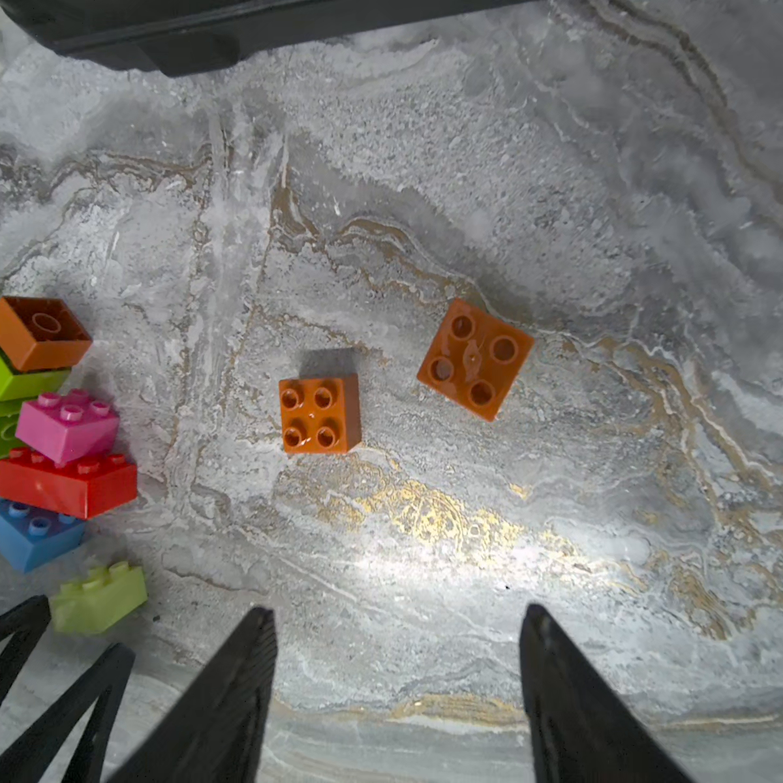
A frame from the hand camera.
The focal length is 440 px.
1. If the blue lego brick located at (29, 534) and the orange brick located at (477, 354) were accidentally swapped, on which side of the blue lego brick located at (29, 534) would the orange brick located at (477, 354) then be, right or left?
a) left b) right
a) left
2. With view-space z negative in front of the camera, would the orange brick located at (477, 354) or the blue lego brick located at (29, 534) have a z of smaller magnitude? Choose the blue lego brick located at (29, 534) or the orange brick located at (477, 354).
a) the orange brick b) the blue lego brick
a) the orange brick
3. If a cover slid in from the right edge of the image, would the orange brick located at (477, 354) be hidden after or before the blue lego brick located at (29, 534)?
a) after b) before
b) before
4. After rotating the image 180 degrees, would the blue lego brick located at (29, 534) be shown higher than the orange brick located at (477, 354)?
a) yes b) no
a) yes
